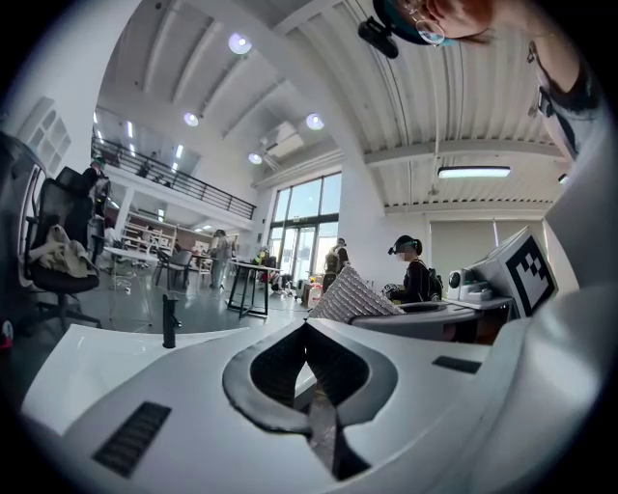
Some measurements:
In this picture, how far from the camera is the point at (398,233)?
Answer: 3.20 metres
In this picture, how far from the camera is the point at (290,187)?
Answer: 6.06 metres
In this picture, how far from the camera is the point at (216,328)?
Answer: 1.36 metres
